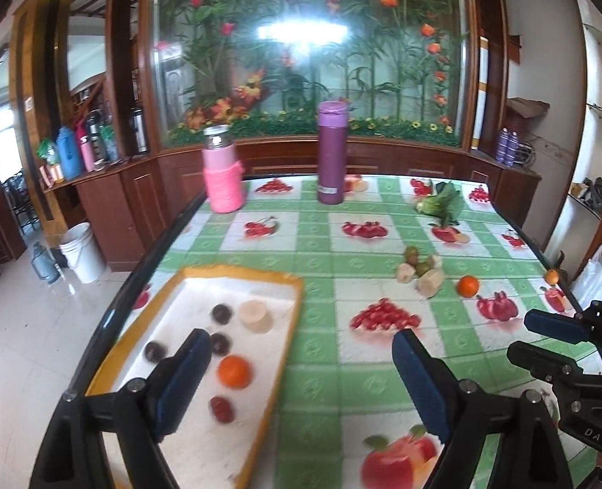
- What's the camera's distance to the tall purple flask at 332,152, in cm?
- It's about 50.5 centimeters away.
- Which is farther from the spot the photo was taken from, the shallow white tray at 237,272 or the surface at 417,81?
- Farther: the surface at 417,81
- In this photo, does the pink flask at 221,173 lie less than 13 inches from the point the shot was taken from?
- nope
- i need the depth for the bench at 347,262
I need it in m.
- Estimated at 0.401 meters.
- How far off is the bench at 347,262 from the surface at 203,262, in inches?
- 9.2 inches or so.
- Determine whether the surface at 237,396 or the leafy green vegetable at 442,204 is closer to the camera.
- Should be the surface at 237,396.
